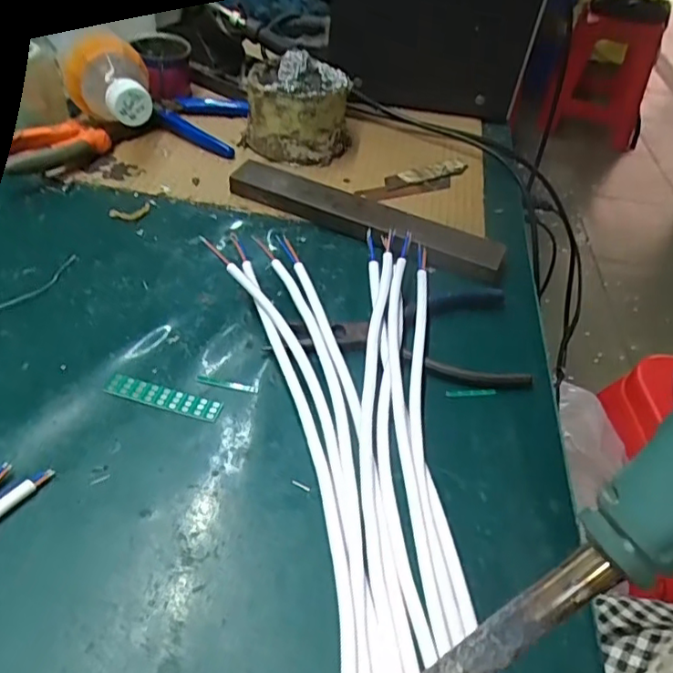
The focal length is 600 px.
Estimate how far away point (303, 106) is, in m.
0.464
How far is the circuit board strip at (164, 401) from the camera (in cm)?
32.0
